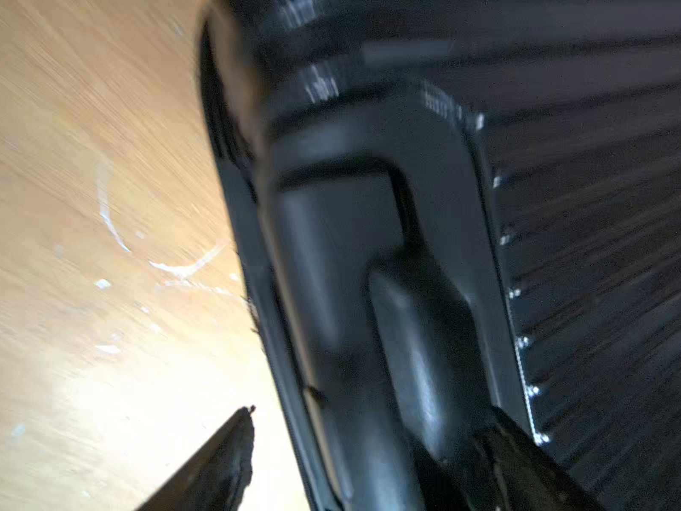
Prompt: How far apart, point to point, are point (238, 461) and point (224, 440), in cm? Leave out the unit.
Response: 1.1

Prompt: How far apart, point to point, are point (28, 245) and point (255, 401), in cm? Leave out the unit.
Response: 19.8

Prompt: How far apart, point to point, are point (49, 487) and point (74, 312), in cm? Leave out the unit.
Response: 11.8

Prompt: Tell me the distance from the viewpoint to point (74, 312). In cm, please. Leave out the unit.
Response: 21.6

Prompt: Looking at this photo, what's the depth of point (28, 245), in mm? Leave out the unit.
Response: 204

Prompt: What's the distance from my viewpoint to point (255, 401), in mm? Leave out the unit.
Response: 268

